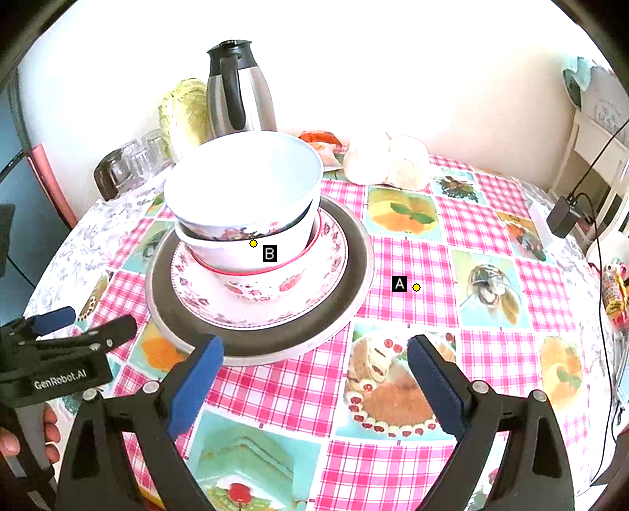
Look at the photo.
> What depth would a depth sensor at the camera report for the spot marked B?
5.4 inches
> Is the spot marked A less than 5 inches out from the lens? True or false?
false
